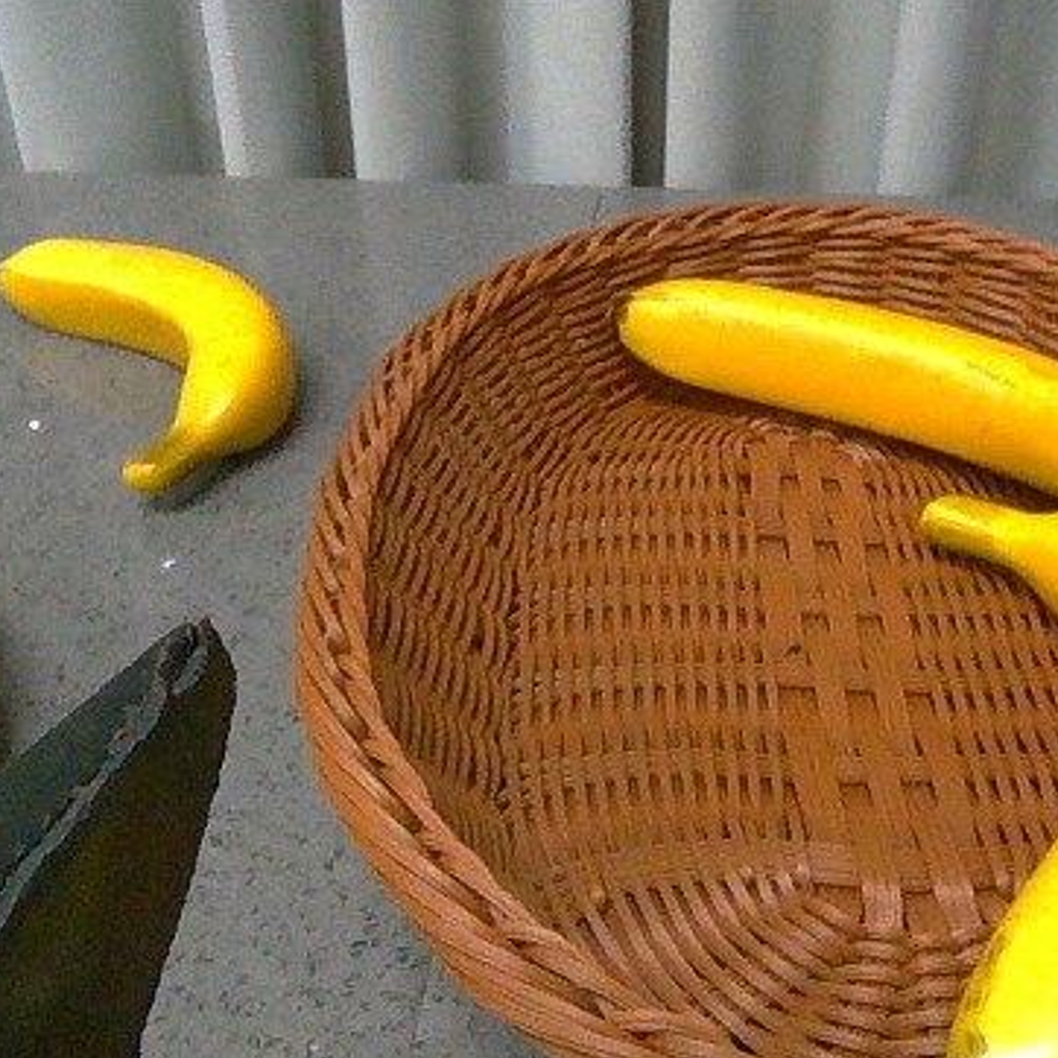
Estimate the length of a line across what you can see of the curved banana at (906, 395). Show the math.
Real size ≈ 3.7 cm
Edges: (894, 435), (930, 323)
Size in the image = √((930 - 894)² + (435 - 323)²) = 118 px
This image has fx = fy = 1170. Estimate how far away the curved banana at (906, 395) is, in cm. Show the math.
Distance = focal length × real size / size in the image = 1170 × 3.7 / 118 = 36.7 cm
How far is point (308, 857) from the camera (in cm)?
26.6
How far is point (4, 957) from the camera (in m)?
0.067
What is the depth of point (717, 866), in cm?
25.2
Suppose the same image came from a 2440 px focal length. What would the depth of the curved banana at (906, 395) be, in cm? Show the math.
Distance = focal length × real size / size in the image = 2440 × 3.7 / 118 = 76.5 cm
